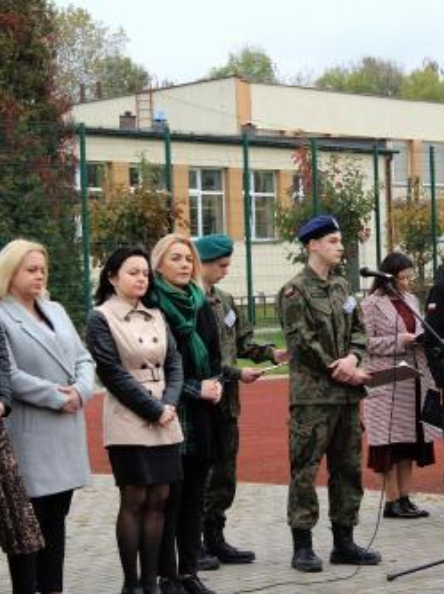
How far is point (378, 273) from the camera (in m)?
8.609
